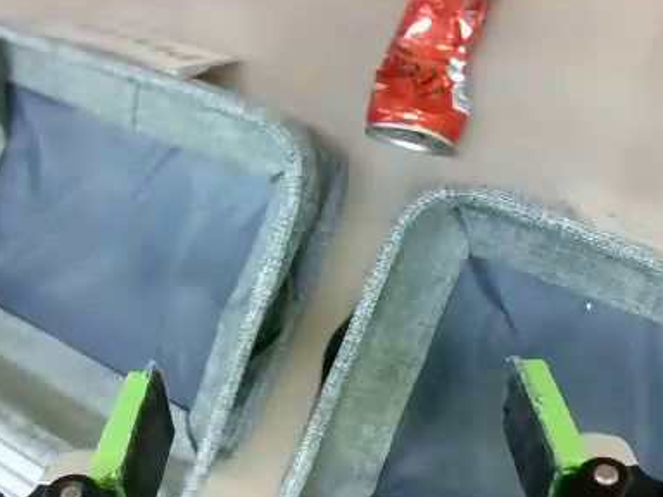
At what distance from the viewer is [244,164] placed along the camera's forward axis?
370 millimetres

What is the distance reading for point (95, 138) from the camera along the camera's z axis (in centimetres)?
39.6

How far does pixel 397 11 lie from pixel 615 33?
0.134 meters

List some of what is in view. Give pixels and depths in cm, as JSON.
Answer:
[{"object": "Can basket", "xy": [572, 359], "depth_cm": 34.2}, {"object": "red can", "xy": [434, 44], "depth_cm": 32.7}]

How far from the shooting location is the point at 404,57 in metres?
0.329

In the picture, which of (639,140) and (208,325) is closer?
(639,140)

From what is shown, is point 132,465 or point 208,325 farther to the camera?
point 208,325

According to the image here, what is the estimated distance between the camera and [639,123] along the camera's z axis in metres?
0.337

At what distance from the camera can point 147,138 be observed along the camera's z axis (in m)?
0.387

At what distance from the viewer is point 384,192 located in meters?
0.368

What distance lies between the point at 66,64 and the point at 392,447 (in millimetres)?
317

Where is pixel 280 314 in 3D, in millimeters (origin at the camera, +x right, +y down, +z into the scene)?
(-28, 37, 345)

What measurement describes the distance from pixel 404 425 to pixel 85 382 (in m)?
0.217

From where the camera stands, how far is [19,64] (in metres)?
0.386

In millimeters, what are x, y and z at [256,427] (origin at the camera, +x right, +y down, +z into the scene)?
(-48, 116, 393)

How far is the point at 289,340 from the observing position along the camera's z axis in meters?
0.384

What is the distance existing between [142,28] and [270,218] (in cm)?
16.1

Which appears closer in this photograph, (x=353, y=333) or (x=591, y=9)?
(x=353, y=333)
